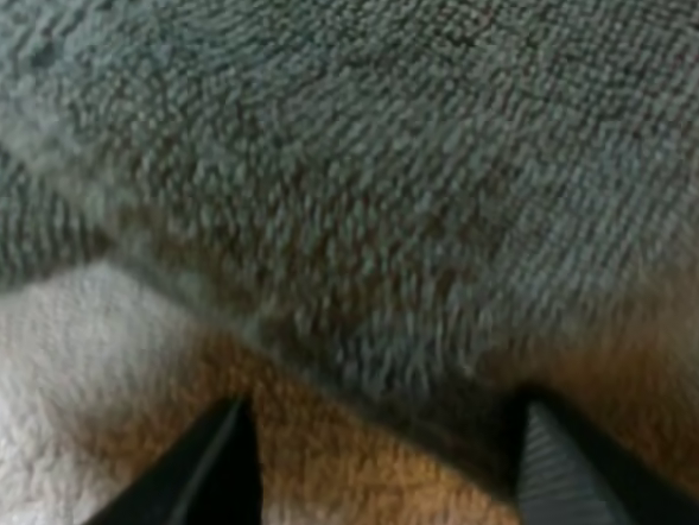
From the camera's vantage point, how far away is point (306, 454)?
14.3 centimetres

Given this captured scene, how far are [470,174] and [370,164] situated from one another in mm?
16

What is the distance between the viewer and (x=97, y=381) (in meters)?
0.142

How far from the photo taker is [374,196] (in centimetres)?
11.0

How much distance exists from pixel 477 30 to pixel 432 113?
0.054 feet

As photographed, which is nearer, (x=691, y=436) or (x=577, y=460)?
(x=577, y=460)

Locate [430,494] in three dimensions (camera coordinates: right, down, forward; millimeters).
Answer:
(16, 46, 143)

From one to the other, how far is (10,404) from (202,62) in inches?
3.00

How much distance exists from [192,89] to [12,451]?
3.05 inches

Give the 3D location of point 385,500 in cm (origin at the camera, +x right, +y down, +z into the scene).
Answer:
(0.7, 4.7, 14.2)

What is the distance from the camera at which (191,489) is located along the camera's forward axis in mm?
79

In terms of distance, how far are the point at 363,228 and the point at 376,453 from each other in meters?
0.055

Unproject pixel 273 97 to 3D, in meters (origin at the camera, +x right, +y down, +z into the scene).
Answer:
(-0.012, -0.026, 0.114)

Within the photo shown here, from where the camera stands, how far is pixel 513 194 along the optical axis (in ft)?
0.370

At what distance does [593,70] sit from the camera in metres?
0.119

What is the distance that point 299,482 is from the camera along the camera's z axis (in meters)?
0.142

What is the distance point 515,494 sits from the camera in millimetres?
125

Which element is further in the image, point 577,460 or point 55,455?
point 55,455

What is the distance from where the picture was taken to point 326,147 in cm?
11.3

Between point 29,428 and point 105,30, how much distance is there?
2.98 inches
